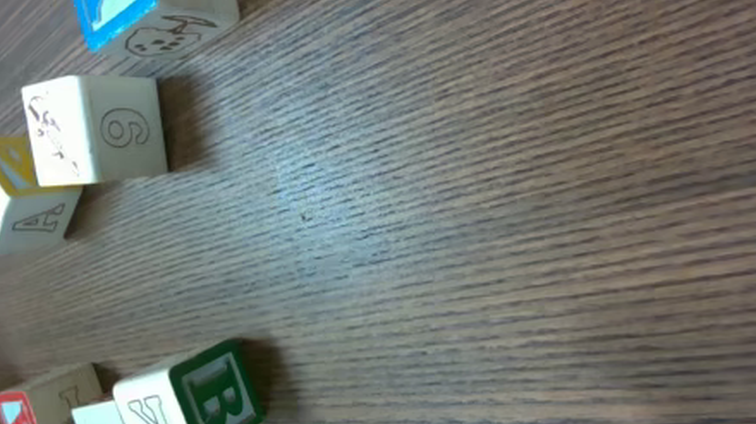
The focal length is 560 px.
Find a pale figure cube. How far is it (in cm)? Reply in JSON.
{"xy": [93, 114], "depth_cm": 15.6}
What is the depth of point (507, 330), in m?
0.131
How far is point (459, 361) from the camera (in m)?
0.140
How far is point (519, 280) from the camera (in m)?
0.127
